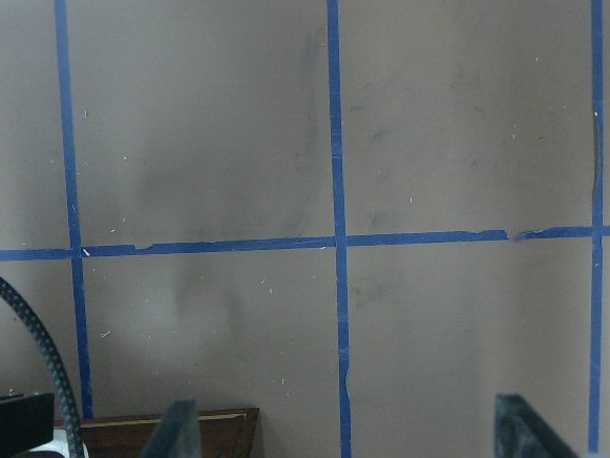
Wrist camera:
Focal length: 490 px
Input: How far does the spot at (456, 348) lie from the point of view of this shot?
Output: Approx. 0.457 metres.
Input: Taking 0.28 metres as the threshold, is the spot at (117, 414) beyond it from the camera? (Y/N)
Output: Y.
Input: Please tell me the depth of the spot at (275, 445) as seen from the camera.
Output: Approx. 0.464 metres.
Input: Distance of the spot at (374, 101) from the lens?
Output: Approx. 0.438 metres.
Input: What's the length of the vector from the spot at (456, 348) to the spot at (163, 98)?
Output: Approx. 0.354 metres.
Input: In this photo, does the spot at (190, 291) lie less than 0.89 metres from the point the shot was taken from? (Y/N)
Output: Y.
Input: please estimate depth for the spot at (163, 98)
Output: Approx. 0.438 metres.
